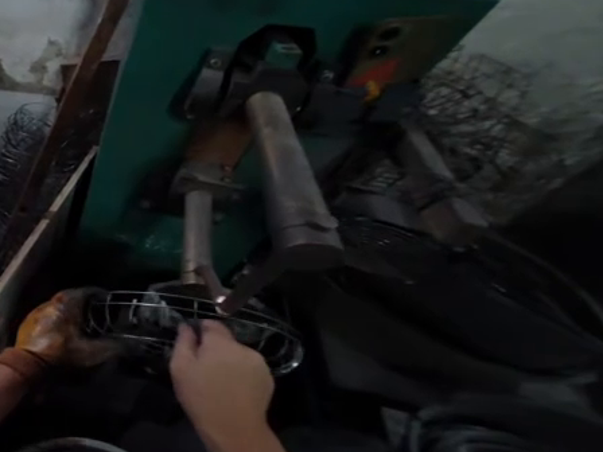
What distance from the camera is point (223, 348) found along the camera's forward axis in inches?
15.07

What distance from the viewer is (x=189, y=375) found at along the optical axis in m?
0.37

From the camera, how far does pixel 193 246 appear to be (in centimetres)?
60.8

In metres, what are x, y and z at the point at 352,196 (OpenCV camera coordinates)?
(0.058, -0.049, 0.654)

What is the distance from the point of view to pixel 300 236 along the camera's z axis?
0.35 m

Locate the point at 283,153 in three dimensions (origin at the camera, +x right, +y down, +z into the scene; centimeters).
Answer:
(-0.9, -8.6, 44.1)

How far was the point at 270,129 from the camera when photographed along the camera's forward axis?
0.48m

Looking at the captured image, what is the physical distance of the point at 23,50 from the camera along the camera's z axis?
103.3 cm

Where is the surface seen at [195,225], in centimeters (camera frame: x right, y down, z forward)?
(-12.3, 0.2, 63.8)

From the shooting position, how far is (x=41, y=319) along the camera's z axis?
1.392ft

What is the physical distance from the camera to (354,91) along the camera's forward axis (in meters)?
0.64

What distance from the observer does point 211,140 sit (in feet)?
2.31
